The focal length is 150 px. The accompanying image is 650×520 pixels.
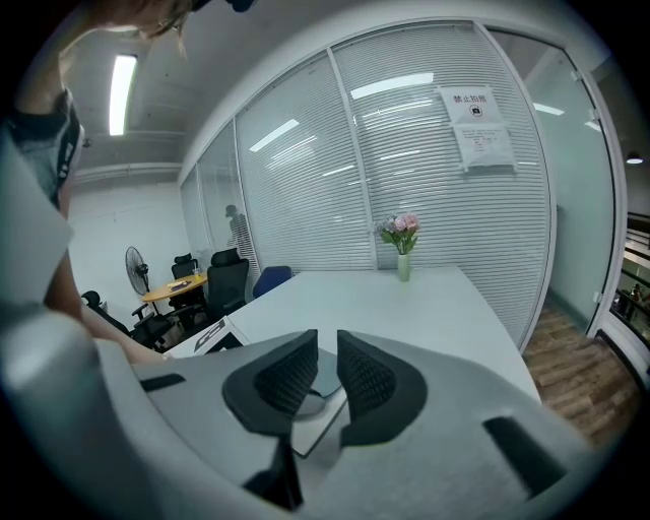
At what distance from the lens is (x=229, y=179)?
132.8 centimetres

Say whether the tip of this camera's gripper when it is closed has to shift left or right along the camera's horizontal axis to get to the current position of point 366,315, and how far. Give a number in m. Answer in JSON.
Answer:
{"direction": "right", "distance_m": 0.132}

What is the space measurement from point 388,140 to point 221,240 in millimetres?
1969

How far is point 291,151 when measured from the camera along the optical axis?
3.089 feet

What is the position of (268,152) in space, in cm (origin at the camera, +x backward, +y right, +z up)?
(-102.9, -47.3, 81.5)

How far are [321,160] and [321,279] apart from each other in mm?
741

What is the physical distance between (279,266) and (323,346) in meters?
0.893

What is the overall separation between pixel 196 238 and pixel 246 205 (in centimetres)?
168.2

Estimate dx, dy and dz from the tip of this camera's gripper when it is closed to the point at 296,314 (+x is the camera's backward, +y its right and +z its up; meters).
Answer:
(-0.460, -0.119, -0.175)

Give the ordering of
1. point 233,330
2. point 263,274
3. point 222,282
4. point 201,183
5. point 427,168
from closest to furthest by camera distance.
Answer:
point 233,330 → point 427,168 → point 263,274 → point 222,282 → point 201,183

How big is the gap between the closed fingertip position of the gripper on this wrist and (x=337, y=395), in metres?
0.240

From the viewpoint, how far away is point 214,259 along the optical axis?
1.399 metres

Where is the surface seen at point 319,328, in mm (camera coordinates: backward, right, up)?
(-457, -29, -231)

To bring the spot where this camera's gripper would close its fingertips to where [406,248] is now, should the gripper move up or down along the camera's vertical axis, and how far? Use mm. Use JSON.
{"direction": "up", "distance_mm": 87}

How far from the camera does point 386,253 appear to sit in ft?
2.792

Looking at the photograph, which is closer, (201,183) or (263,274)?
(263,274)

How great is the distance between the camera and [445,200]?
0.631 meters

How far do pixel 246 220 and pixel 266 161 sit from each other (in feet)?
1.857

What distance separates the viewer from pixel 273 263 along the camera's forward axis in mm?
1312

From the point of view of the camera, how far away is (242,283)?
1.336m

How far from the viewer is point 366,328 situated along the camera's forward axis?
16.41 inches

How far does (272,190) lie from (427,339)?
4.161 feet

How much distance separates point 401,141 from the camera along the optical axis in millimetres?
645

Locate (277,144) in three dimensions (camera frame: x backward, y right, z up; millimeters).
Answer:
(-976, -384, 842)

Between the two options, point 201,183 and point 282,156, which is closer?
point 282,156

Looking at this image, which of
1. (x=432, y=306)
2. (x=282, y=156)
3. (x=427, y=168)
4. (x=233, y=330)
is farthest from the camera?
(x=282, y=156)

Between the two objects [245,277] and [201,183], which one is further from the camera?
[201,183]
